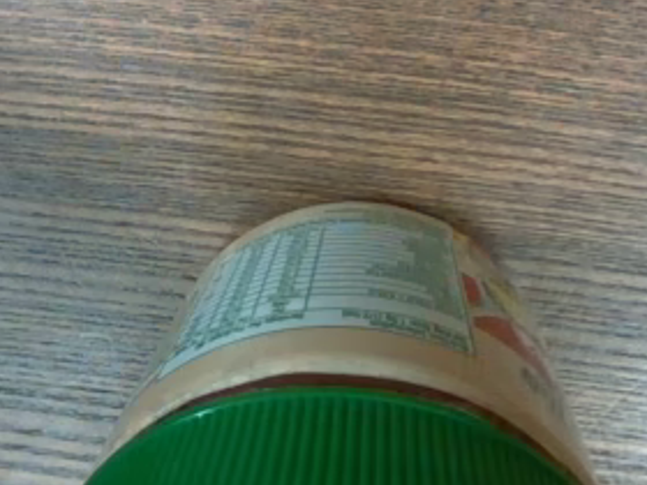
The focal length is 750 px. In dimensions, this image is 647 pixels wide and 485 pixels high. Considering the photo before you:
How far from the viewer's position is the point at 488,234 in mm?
133

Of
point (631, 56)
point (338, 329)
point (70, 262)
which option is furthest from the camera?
point (70, 262)

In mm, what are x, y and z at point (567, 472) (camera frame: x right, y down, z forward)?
(27, 26, 83)

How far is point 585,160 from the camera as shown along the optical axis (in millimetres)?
127

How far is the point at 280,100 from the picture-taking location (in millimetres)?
128

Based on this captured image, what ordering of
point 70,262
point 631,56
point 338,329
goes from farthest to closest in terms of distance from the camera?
point 70,262
point 631,56
point 338,329

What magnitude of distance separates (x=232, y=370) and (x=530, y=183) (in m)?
0.069

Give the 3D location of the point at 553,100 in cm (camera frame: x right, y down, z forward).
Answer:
(3.8, -2.4, 12.4)

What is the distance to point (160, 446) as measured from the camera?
7.7cm

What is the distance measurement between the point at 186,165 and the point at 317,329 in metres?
0.057

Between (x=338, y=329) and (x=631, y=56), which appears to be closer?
(x=338, y=329)

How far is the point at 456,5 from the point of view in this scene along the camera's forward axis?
12.0 cm

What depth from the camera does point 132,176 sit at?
0.135 meters

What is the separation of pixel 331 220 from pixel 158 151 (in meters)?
0.035

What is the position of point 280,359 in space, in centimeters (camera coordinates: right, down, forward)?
(-0.5, 1.3, 8.3)

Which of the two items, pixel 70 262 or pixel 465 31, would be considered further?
pixel 70 262

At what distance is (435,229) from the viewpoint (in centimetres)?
12.4

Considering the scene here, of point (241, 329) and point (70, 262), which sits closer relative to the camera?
point (241, 329)

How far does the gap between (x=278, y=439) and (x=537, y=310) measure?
80mm

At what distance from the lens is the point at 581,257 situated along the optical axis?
134mm

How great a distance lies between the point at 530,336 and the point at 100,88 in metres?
0.082

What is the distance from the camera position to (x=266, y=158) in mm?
132

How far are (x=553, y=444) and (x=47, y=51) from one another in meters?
0.101
